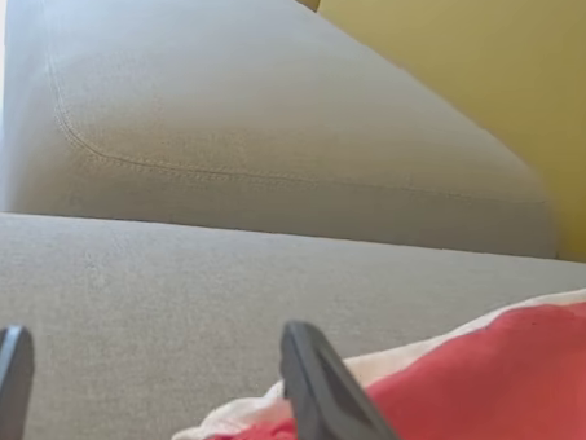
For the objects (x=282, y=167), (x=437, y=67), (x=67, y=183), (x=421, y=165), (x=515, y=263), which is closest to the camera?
(x=515, y=263)

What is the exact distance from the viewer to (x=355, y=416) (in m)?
0.09

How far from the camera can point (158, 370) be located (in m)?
0.25

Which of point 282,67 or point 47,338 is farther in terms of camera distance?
point 282,67

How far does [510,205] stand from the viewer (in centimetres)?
73.7

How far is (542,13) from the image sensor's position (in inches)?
36.05

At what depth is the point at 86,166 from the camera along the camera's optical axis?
0.53 meters

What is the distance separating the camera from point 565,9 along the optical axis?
34.69 inches

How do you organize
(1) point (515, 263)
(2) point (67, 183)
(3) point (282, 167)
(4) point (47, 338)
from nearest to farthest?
(4) point (47, 338), (1) point (515, 263), (2) point (67, 183), (3) point (282, 167)

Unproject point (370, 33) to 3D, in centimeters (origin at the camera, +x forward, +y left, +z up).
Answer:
(136.1, -14.4, 36.7)

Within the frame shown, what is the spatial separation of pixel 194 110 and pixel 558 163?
462mm

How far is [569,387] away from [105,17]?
0.72 metres

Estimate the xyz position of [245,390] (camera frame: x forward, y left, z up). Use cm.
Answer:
(25.3, 1.9, -6.9)

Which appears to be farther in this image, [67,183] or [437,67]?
[437,67]

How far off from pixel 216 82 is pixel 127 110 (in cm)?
13.7

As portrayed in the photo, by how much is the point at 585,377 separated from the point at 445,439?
0.335 ft

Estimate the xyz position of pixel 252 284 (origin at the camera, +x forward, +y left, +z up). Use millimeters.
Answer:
(331, 21, -33)

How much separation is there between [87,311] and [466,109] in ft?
2.77

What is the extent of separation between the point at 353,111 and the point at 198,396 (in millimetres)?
535

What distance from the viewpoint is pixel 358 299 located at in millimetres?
345

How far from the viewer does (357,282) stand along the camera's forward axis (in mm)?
362

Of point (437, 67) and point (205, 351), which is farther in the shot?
point (437, 67)

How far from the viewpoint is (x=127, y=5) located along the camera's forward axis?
89.8 cm
